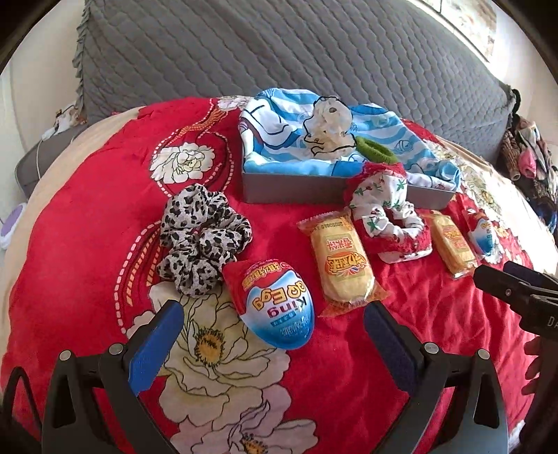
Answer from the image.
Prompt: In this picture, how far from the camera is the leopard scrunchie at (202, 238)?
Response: 16.2 centimetres

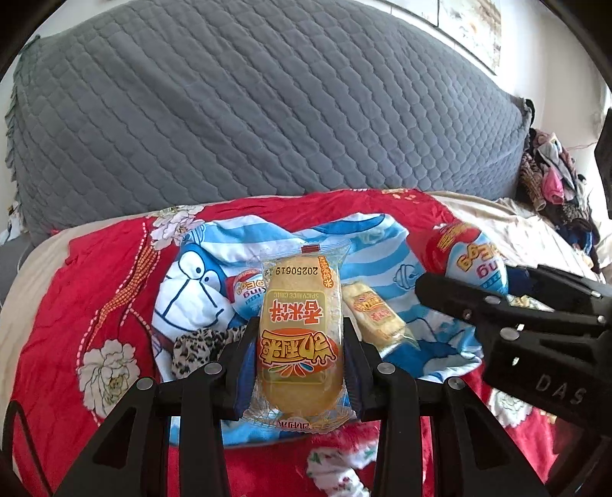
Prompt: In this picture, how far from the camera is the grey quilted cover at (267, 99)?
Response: 40.1 centimetres

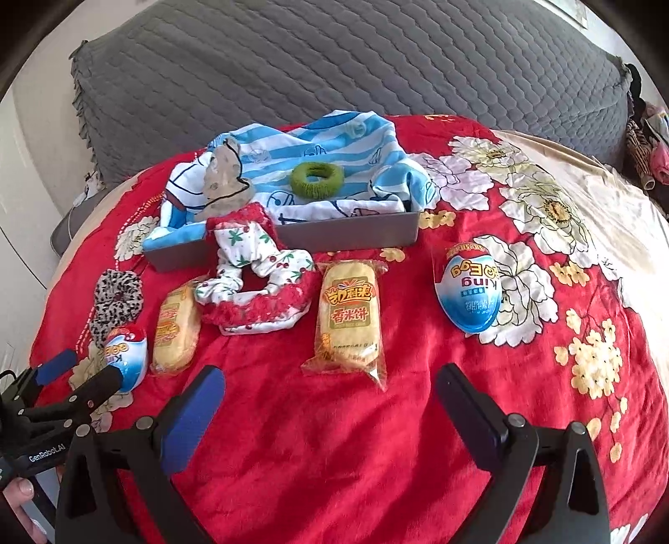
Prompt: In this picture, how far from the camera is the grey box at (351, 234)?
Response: 21.8 centimetres

